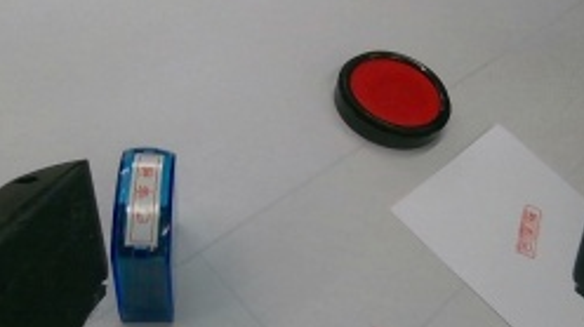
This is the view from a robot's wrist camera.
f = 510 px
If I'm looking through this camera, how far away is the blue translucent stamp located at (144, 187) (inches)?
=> 7.0 inches from the camera.
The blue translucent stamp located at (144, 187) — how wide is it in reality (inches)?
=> roughly 0.8 inches
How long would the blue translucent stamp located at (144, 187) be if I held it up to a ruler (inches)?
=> My estimate is 2.7 inches.
